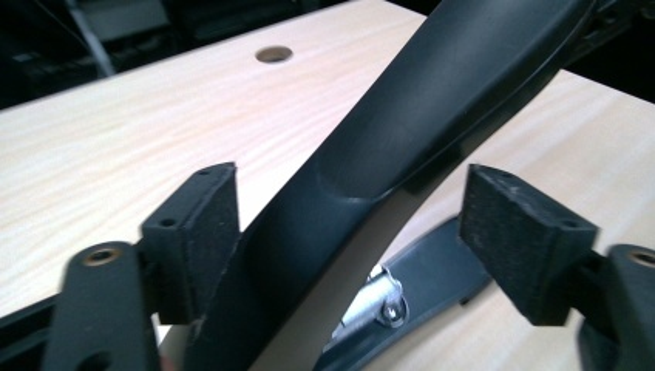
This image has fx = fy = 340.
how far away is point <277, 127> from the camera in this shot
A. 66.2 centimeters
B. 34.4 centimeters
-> B.
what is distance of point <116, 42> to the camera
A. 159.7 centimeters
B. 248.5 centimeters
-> A.
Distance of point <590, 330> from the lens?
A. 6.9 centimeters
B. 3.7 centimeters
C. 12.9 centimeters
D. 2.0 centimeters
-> A.
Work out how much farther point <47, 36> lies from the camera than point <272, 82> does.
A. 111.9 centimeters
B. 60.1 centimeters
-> A.
